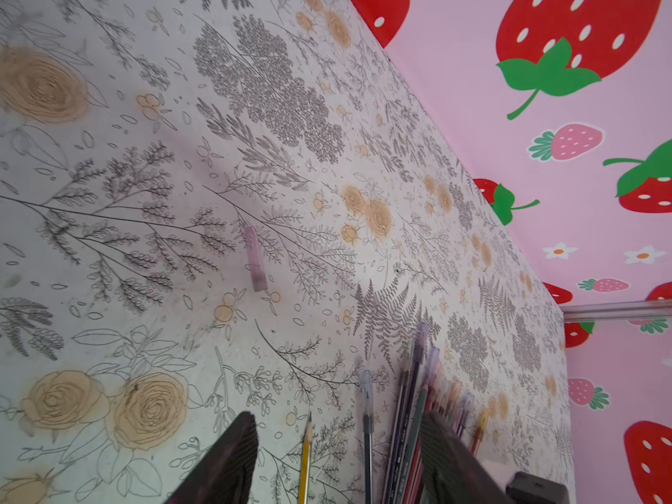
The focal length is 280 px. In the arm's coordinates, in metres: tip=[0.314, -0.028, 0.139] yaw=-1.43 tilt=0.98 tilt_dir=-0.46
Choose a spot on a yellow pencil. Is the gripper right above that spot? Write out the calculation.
Yellow pencil: at (308, 431)
Spot straight below the gripper: (219, 387)
Error right in the picture: about 0.071 m
Error up in the picture: about -0.035 m
Picture right, in the arm's axes = (cos(yaw), sin(yaw)) = (cos(-1.43), sin(-1.43)) = (0.140, -0.990)
Picture up, in the arm's axes = (-sin(yaw), cos(yaw)) = (0.990, 0.140)
Move = error right * picture right + error up * picture up = 0.071 * (0.140, -0.990) + (-0.035) * (0.990, 0.140) = (-0.025, -0.075) m
New position = tip + move = (0.314, -0.028) + (-0.025, -0.075) = (0.289, -0.103) m
Length of the move = sqrt((-0.025)^2 + (-0.075)^2) = 0.079 m
Lined up (within 0.02 m)? 0.079 >= 0.02, so no
